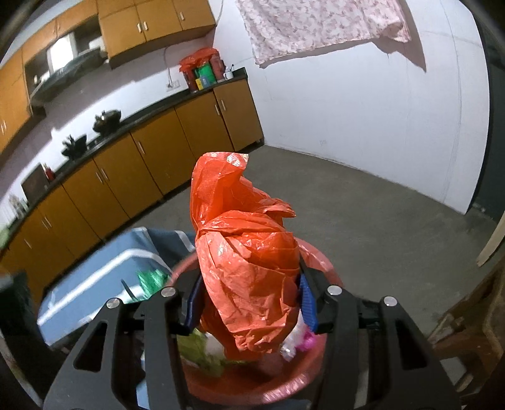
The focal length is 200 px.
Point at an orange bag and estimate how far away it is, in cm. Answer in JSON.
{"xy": [248, 255], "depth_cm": 8.4}
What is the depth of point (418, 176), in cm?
82.8
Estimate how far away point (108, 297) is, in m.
0.29
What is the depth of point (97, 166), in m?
1.18
